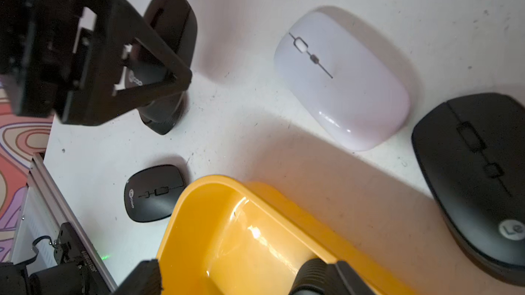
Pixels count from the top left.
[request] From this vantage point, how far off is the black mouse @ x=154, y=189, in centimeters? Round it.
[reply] 28
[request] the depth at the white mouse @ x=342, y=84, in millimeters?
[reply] 184
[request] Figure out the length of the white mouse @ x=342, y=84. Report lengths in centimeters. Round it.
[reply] 11
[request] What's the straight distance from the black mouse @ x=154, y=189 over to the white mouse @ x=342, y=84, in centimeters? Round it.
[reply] 22
